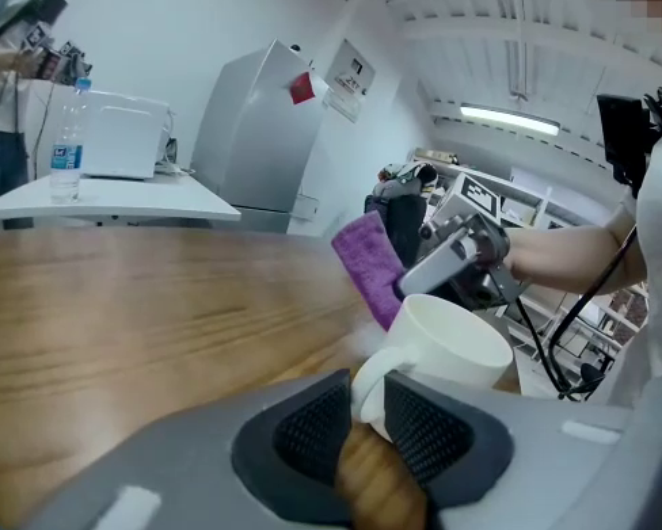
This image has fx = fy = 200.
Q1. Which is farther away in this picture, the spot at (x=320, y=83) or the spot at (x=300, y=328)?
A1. The spot at (x=320, y=83).

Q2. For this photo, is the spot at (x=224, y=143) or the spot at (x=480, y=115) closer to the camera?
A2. The spot at (x=224, y=143).

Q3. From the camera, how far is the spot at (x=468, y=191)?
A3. 0.216 meters.

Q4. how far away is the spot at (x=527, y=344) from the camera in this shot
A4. 2.020 meters.

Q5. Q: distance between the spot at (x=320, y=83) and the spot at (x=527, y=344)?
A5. 3.834 meters.

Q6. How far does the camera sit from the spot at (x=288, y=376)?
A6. 0.174 meters.

